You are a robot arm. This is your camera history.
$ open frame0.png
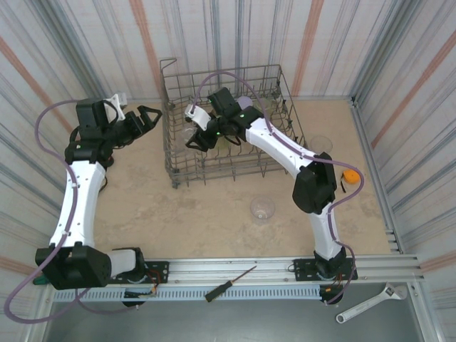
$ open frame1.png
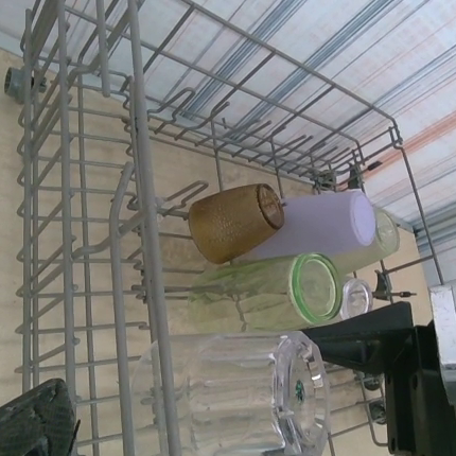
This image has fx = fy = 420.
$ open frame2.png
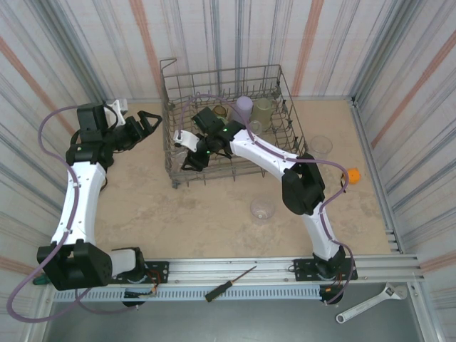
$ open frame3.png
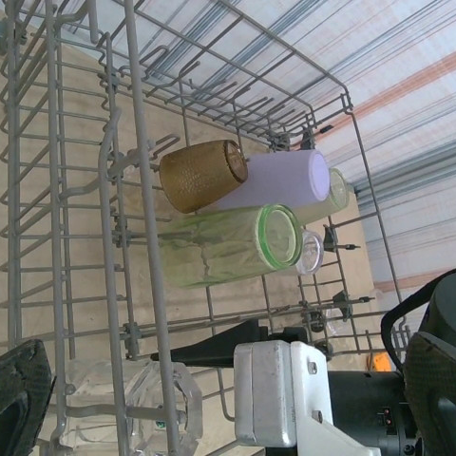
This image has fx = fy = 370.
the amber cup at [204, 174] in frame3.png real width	6.5 cm
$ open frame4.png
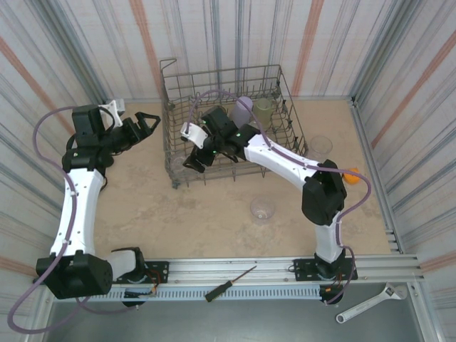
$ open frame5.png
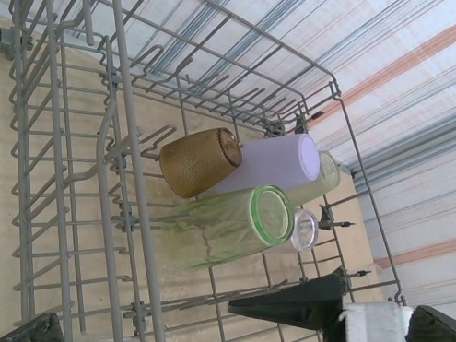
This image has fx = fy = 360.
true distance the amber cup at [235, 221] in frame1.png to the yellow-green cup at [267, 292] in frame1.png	9.2 cm
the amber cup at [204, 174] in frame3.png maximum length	9.6 cm
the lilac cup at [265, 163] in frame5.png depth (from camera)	45.0 cm
